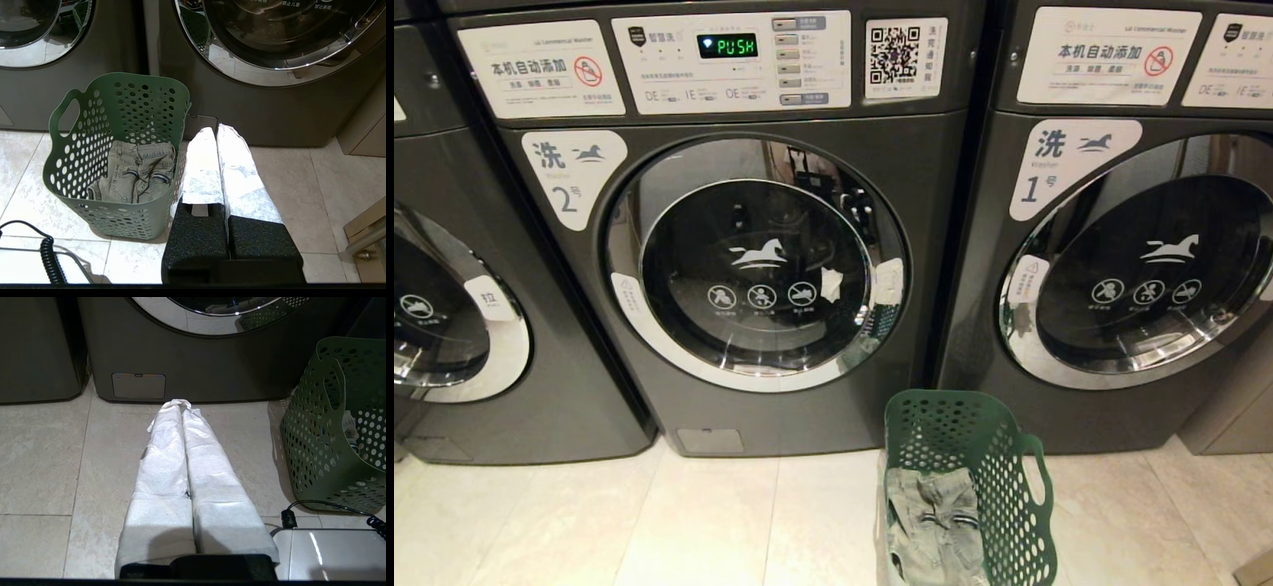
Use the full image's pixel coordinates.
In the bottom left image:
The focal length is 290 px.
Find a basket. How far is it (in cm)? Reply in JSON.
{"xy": [359, 426], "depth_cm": 84.6}
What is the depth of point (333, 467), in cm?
59.1
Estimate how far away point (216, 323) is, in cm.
69.7
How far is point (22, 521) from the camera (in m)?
0.744
